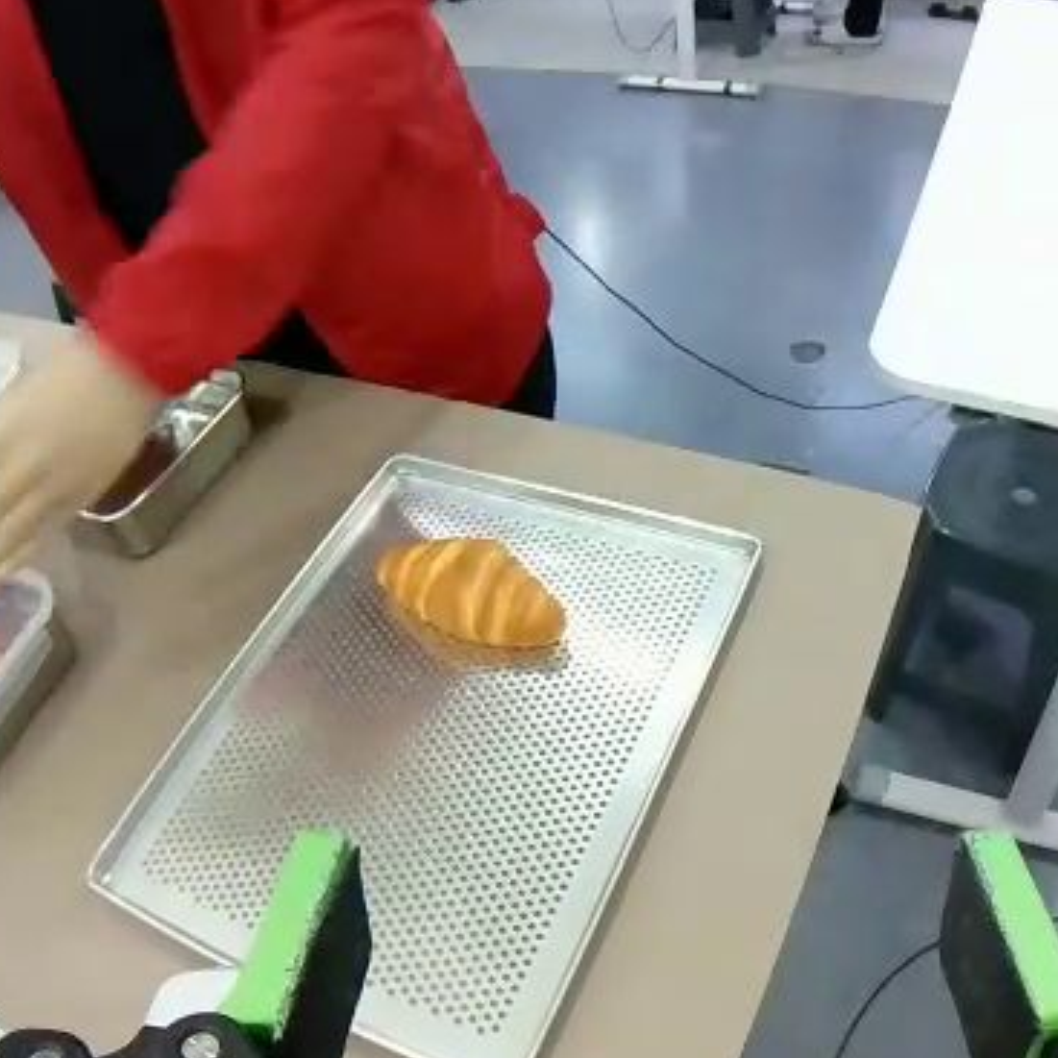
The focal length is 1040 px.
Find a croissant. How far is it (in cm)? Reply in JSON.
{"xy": [468, 589], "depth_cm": 66.4}
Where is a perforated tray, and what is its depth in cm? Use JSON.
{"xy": [488, 782], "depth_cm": 61.5}
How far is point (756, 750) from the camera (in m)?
0.622
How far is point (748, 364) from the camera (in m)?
2.288
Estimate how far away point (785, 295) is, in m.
2.465
